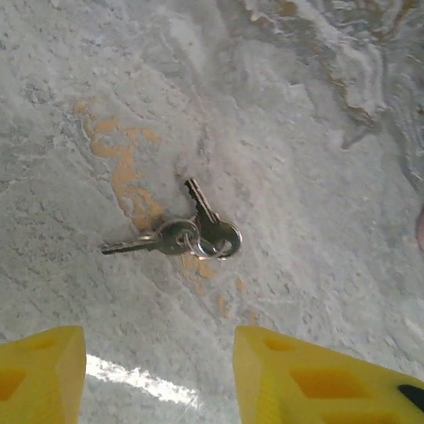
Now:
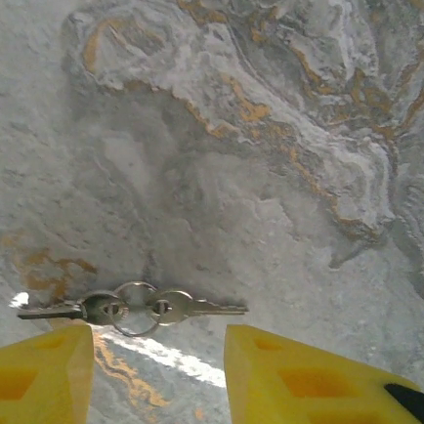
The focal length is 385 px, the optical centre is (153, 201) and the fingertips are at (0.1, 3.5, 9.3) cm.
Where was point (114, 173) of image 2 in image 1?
[177, 51]
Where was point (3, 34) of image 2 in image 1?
out of view
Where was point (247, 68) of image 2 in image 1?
out of view
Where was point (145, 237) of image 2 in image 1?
[200, 112]
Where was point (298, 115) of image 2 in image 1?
[318, 15]
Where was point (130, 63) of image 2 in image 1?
out of view
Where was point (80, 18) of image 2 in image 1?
out of view
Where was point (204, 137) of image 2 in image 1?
[249, 26]
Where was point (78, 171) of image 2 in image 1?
[147, 46]
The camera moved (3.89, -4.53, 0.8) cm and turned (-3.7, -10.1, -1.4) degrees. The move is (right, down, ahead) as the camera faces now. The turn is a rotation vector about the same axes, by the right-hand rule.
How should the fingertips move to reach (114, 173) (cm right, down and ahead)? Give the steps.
Same point in image 1: (177, 51)
Lens distortion: small
Corrected for the turn = (177, 51) rotated by (3.7, 10.1, 1.4) degrees = (253, 18)
Shift in y = 18 - 173 = -155 px
Pixels from centre = 18 - 201 = -183 px
Depth = (focal length * move down - pixels from centre * move ahead) / shift = (385 * (-4.53) - (-183) * 0.8) / (-155) = (-1744.05 - (-146.4)) / (-155) = -1597.65 / (-155) = 10.3 cm
Right of the camera = (x - centre x) * depth / focal length = (114 - 153) * 10.3 / 385 = -1.0 cm
Down from the camera = (y - centre y) * depth / focal length = (173 - 201) * 10.3 / 385 = -0.7 cm
Offset = (right, down, depth) - fingertips = (-1.0, -0.7, 10.3) - (0.1, 3.5, 9.3) = (-1.1, -4.2, 1.0) cm
Between the fingers? no
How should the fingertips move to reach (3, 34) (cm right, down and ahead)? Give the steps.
Same point in image 1: out of view, so can't triangulate
Depth by eye ≈ 9.2 cm
Right of the camera = (x - centre x) * depth / focal length = (3 - 153) * 9.2 / 385 = -3.6 cm
Down from the camera = (y - centre y) * depth / focal length = (34 - 201) * 9.2 / 385 = -4.0 cm
Offset = (right, down, depth) - fingertips = (-3.6, -4.0, 9.2) - (0.1, 3.5, 9.3) = (-3.7, -7.5, -0.1) cm
Between the fingers? no
